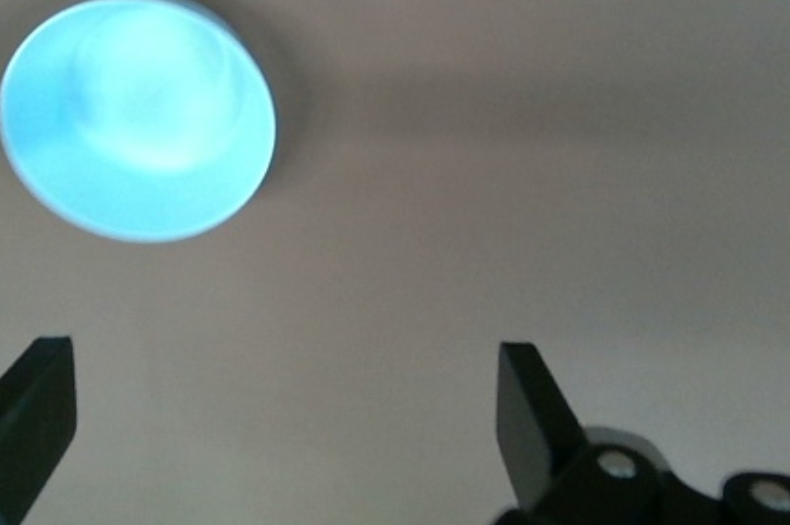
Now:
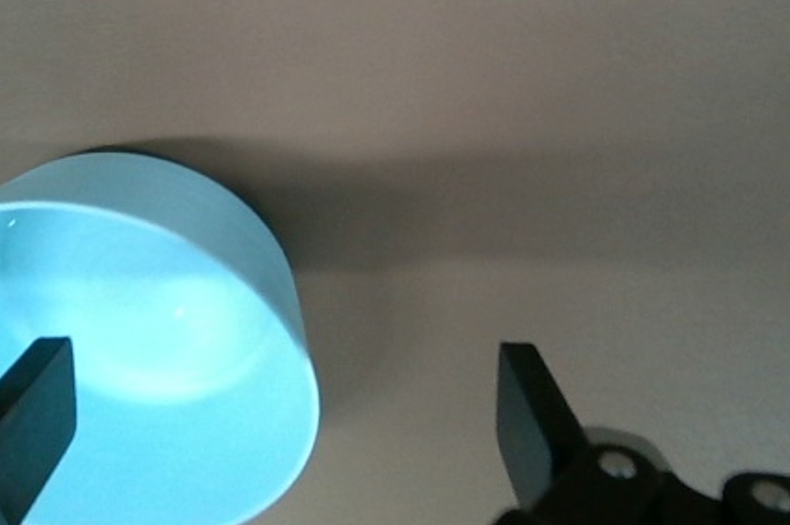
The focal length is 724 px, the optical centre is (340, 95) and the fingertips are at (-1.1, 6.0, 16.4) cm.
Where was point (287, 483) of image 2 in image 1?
[248, 197]
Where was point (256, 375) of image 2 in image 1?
[232, 145]
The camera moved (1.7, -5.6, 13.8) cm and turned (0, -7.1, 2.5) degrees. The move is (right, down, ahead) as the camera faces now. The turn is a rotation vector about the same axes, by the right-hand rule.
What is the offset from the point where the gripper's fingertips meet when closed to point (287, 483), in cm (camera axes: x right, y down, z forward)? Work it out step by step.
In image 1: (248, 197)
Lens distortion: small
Without the rotation = (248, 197) rotated by (0, 7.1, -2.5) degrees = (343, 198)
Parallax in y = 198 − 483 = -285 px
Pixels from centre = 198 − 95 = 103 px
Depth = (focal length × move down − pixels from centre × move ahead) ÷ parallax = (724 × (-5.6) − 103 × 13.8) ÷ (-285) = (-4054.4 − 1421.4) ÷ (-285) = -5475.8 ÷ (-285) = 19.2 cm
Right of the camera = (x − centre x) × depth ÷ focal length = (287 − 340) × 19.2 ÷ 724 = -1.4 cm
Down from the camera = (y − centre y) × depth ÷ focal length = (483 − 95) × 19.2 ÷ 724 = 10.3 cm
Offset = (right, down, depth) − fingertips = (-1.4, 10.3, 19.2) − (-1.1, 6.0, 16.4) = (-0.3, 4.3, 2.8) cm
If I closed now, would that point be between the fingertips? no
